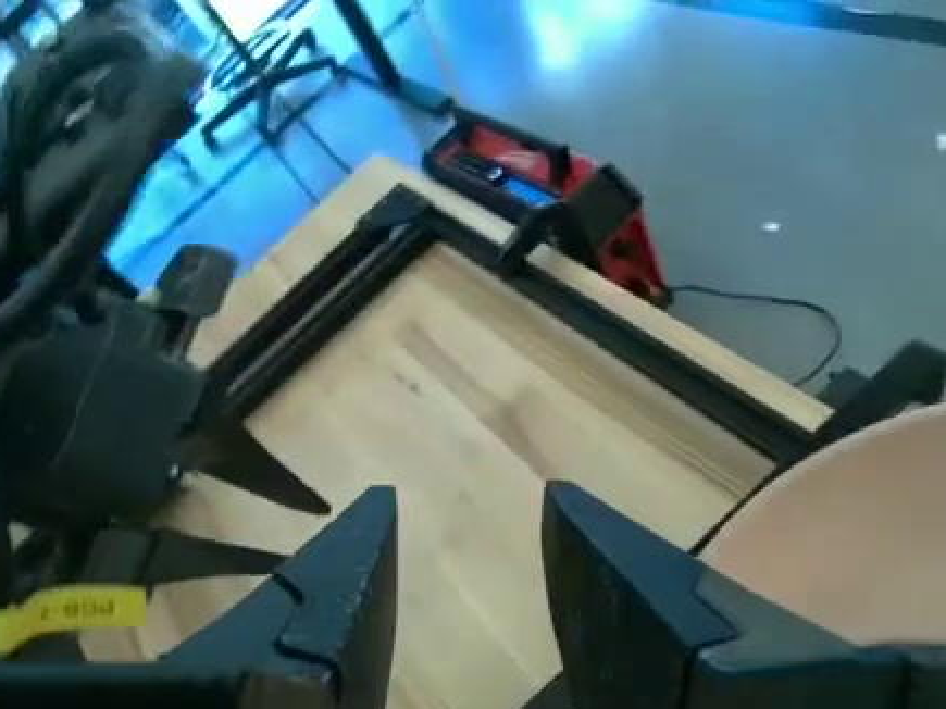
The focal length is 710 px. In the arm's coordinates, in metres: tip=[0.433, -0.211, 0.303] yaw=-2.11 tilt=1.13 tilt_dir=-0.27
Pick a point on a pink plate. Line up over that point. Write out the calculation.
Pink plate: pixel (912, 512)
Where the gripper would land: below the picture
Gap right in the picture ≈ 0.075 m
Gap up in the picture ≈ 0.034 m
Picture right, in the arm's axes = (cos(yaw), sin(yaw)) = (cos(-2.11), sin(-2.11)) = (-0.513, -0.858)
Picture up, in the arm's axes = (-sin(yaw), cos(yaw)) = (0.858, -0.513)
Move = gap right × picture right + gap up × picture up = 0.075 × (-0.513, -0.858) + 0.034 × (0.858, -0.513) = (-0.009, -0.082) m
New position = tip + move = (0.433, -0.211) + (-0.009, -0.082) = (0.424, -0.293) m
Distance to move = √((-0.009)² + (-0.082)²) = 0.082 m
Already lined up (within 0.02 m)? 0.082 ≥ 0.02, so no
